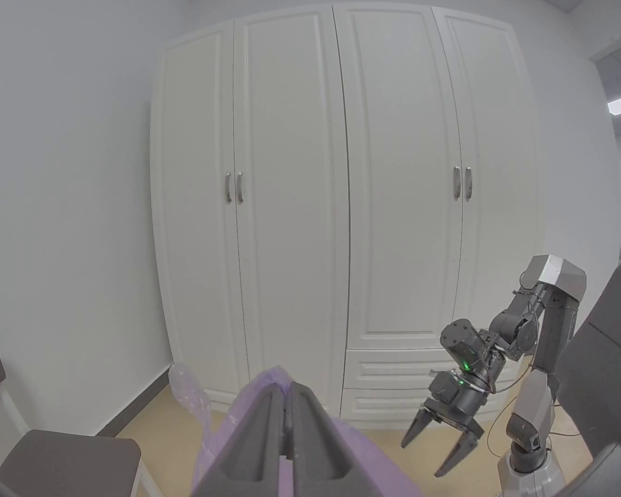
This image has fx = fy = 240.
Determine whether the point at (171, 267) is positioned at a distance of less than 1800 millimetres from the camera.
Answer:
yes
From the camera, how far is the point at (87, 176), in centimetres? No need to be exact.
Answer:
approximately 69 centimetres
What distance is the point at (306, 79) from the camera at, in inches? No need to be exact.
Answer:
approximately 30 inches
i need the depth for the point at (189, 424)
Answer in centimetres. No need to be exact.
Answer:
approximately 87 centimetres
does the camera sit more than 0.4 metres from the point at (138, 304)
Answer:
yes
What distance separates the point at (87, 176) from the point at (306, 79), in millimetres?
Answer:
approximately 933 millimetres
